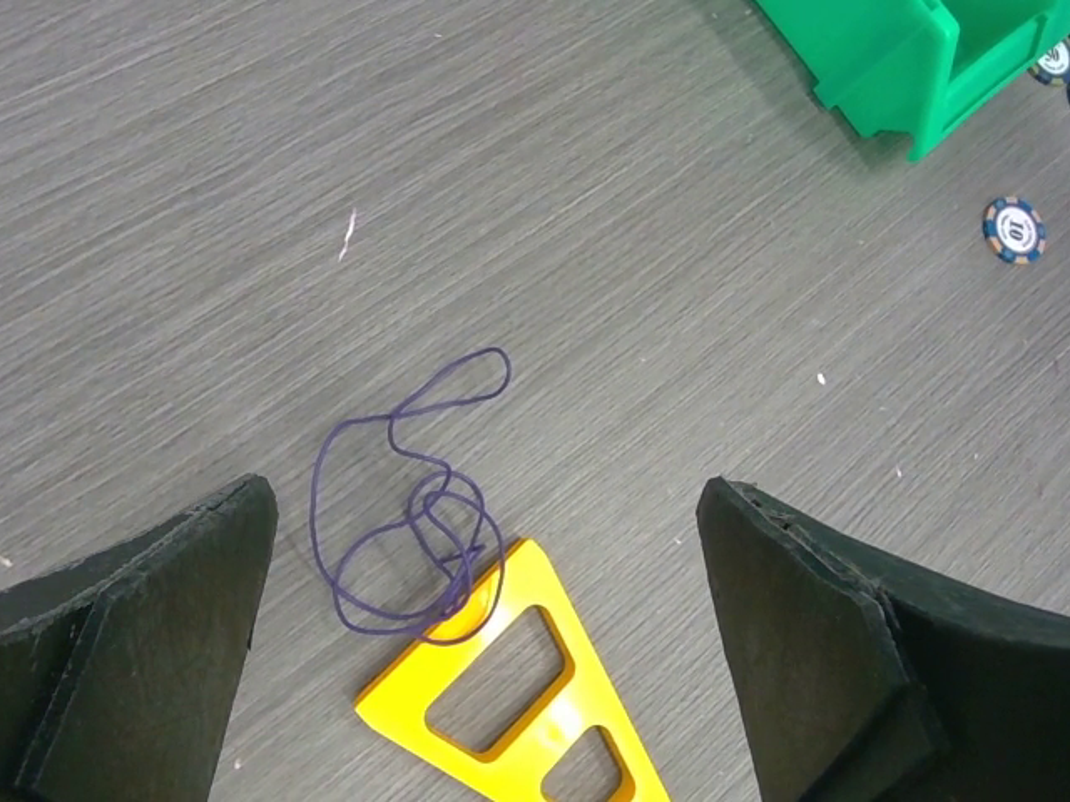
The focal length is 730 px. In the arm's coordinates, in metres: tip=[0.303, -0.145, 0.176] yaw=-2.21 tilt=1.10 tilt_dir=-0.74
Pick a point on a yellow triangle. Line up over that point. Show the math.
Yellow triangle: at (400, 714)
Spot straight below the gripper: (424, 526)
Offset right in the picture ≈ -0.009 m
Offset up in the picture ≈ -0.072 m
Picture right, in the arm's axes = (cos(yaw), sin(yaw)) = (cos(-2.21), sin(-2.21)) = (-0.597, -0.803)
Picture up, in the arm's axes = (-sin(yaw), cos(yaw)) = (0.803, -0.597)
Move = offset right · picture right + offset up · picture up = -0.009 · (-0.597, -0.803) + (-0.072) · (0.803, -0.597) = (-0.052, 0.050) m
Goal = tip + move = (0.303, -0.145) + (-0.052, 0.050) = (0.251, -0.095) m
Distance to move = √((-0.052)² + 0.050²) = 0.072 m
Lined up before the move (within 0.02 m)? 0.072 ≥ 0.02, so no
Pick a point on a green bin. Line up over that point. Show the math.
Green bin: at (912, 59)
Spot straight below the gripper: (424, 526)
Offset right in the picture ≈ 0.219 m
Offset up in the picture ≈ 0.218 m
Picture right, in the arm's axes = (cos(yaw), sin(yaw)) = (cos(-2.21), sin(-2.21)) = (-0.597, -0.803)
Picture up, in the arm's axes = (-sin(yaw), cos(yaw)) = (0.803, -0.597)
Move = offset right · picture right + offset up · picture up = 0.219 · (-0.597, -0.803) + 0.218 · (0.803, -0.597) = (0.044, -0.306) m
Goal = tip + move = (0.303, -0.145) + (0.044, -0.306) = (0.347, -0.451) m
Distance to move = √(0.044² + (-0.306)²) = 0.309 m
Lined up before the move (within 0.02 m)? 0.309 ≥ 0.02, so no
